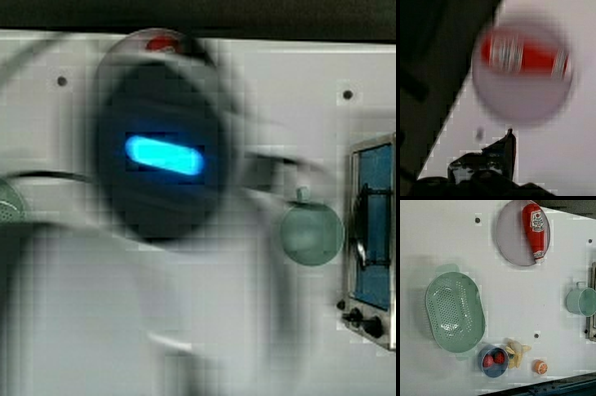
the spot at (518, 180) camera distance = 487 millimeters.
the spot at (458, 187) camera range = 101 millimeters.
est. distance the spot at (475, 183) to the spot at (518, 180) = 409 millimeters.
